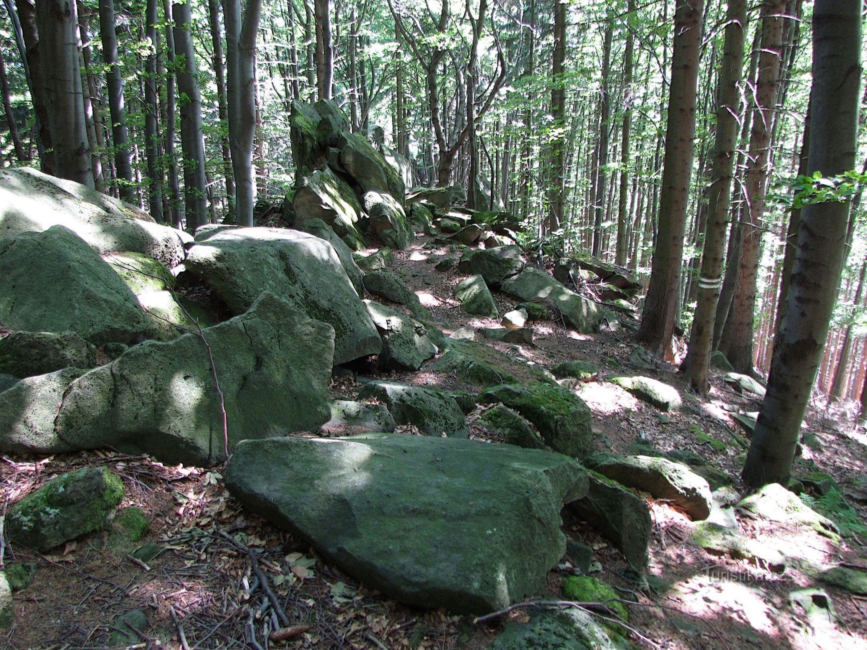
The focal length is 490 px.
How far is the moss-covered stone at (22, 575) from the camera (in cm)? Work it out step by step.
Opposite edges: (4, 572), (36, 572)
True size ~ 13.5 cm
Size in the image = 36 - 4 = 32 px
Distance = focal length * true size / size in the image = 490 * 13.5 / 32 = 206.7 cm
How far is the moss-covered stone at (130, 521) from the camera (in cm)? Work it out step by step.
Opposite edges: (118, 515), (144, 534)
True size ~ 16.7 cm
Size in the image = sqrt((144 - 118)**2 + (534 - 515)**2) = 32 px
Distance = focal length * true size / size in the image = 490 * 16.7 / 32 = 255.7 cm
